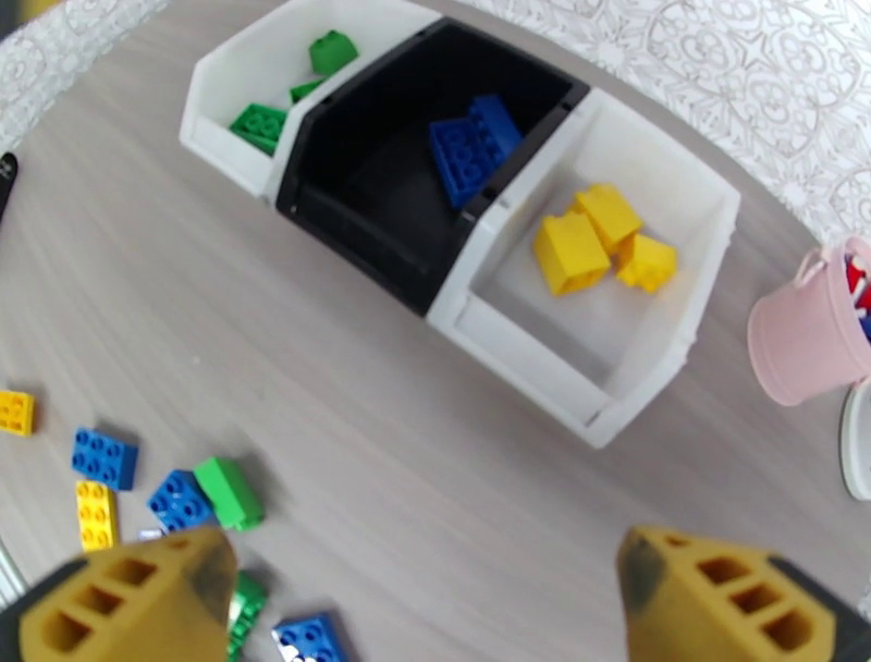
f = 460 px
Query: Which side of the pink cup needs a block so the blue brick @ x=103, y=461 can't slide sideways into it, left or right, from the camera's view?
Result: left
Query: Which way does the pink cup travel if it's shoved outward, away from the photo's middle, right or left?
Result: right
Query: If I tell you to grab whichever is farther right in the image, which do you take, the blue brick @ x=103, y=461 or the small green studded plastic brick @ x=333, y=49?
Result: the small green studded plastic brick
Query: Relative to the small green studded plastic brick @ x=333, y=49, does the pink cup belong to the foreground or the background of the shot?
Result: the foreground
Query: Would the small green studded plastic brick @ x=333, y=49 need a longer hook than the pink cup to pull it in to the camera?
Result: yes
